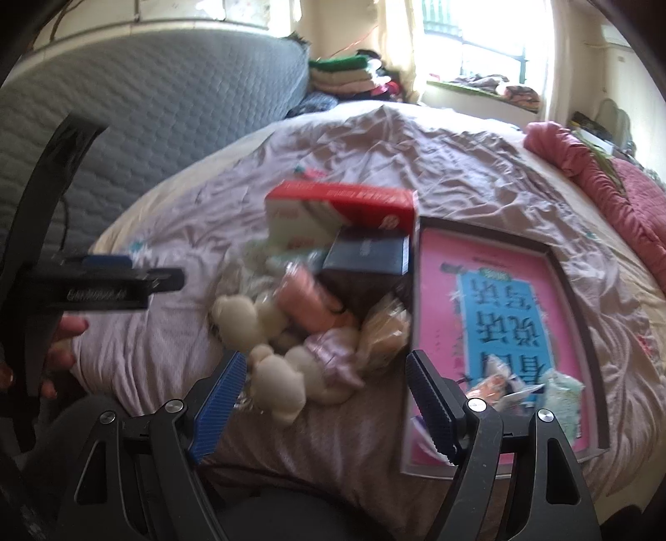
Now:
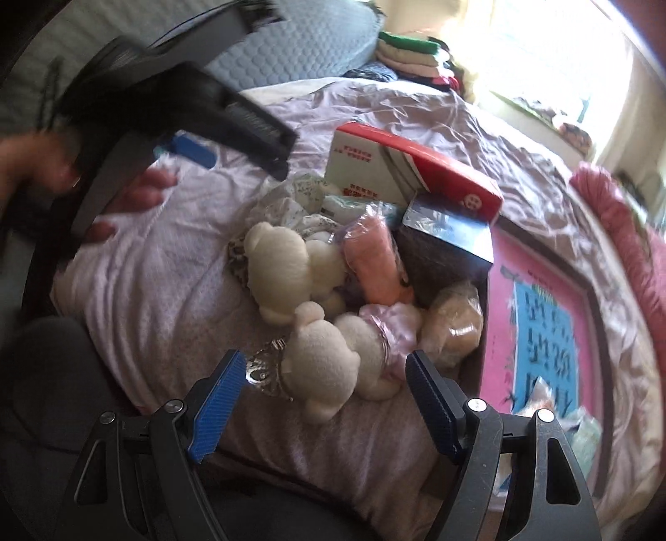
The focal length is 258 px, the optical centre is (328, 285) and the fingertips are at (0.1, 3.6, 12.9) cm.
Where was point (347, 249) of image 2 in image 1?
[278, 302]
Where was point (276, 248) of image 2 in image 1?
[233, 313]
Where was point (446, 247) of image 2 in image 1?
[362, 275]
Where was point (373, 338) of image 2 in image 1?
[310, 359]
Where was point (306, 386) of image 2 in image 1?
[269, 402]
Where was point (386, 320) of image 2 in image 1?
[322, 344]
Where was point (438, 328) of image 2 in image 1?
[366, 341]
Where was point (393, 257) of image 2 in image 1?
[317, 297]
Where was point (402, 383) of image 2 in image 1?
[351, 387]
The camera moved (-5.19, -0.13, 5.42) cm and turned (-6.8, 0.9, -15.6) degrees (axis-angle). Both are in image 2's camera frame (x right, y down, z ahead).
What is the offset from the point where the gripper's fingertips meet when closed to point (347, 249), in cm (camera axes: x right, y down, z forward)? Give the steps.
In image 1: (278, 302)
Lens distortion: small
Corrected for the turn = (278, 302) rotated by (6.8, -0.9, 15.6) degrees = (275, 257)
Parallax in x = 275 - 347 = -72 px
Pixels from centre = 275 - 328 = -53 px
Depth = (focal length * move right - pixels from centre * move ahead) / parallax = (258 * (-5.19) - (-53) * 5.42) / (-72) = (-1339.02 - (-287.26)) / (-72) = -1051.76 / (-72) = 14.6 cm
Right of the camera = (x - centre x) * depth / focal length = (347 - 328) * 14.6 / 258 = 1.1 cm
Down from the camera = (y - centre y) * depth / focal length = (249 - 285) * 14.6 / 258 = -2.0 cm
From the fingertips = (right, down, depth) - fingertips = (1.1, -2.0, 14.6) - (0.1, 3.6, 12.9) = (1.0, -5.6, 1.7) cm
Between the fingers? no
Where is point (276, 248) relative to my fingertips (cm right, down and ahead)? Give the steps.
In image 1: (233, 313)
Lens distortion: too large to triangulate
Estimated depth ~ 15.0 cm
Right of the camera = (x - centre x) * depth / focal length = (276 - 328) * 15.0 / 258 = -3.0 cm
Down from the camera = (y - centre y) * depth / focal length = (248 - 285) * 15.0 / 258 = -2.2 cm
From the fingertips = (right, down, depth) - fingertips = (-3.0, -2.2, 15.0) - (0.1, 3.6, 12.9) = (-3.1, -5.8, 2.1) cm
Between the fingers? no
